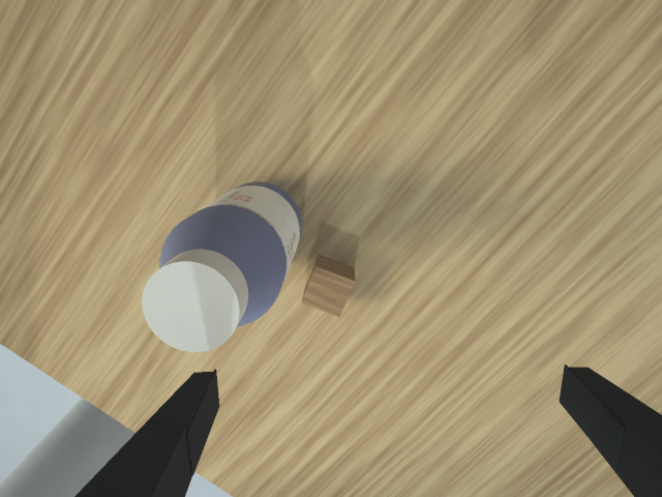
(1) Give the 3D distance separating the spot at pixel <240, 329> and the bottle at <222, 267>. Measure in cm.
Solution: Estimated: 13.4 centimetres.
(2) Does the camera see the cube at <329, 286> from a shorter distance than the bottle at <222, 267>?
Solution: no
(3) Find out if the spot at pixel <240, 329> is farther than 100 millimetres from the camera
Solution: yes
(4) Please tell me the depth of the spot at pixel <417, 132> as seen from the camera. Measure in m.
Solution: Maybe 0.229 metres.
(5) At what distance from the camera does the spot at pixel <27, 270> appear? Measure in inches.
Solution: Depth: 10.1 inches.
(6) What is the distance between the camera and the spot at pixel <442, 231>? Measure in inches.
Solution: I'd estimate 9.5 inches.
